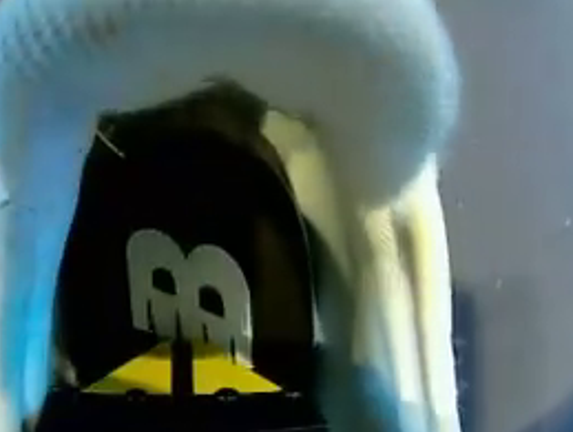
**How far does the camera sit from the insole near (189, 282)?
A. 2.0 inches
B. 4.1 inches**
B

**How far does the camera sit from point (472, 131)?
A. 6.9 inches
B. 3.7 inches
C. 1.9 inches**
A

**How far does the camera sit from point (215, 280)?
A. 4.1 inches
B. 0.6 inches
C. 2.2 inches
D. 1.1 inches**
A

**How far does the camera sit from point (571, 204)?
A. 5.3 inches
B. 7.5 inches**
B

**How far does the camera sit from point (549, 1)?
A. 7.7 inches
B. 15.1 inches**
A

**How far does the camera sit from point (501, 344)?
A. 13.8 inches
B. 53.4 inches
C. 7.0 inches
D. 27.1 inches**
C

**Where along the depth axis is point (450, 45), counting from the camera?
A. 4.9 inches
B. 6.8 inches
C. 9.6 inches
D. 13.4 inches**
B

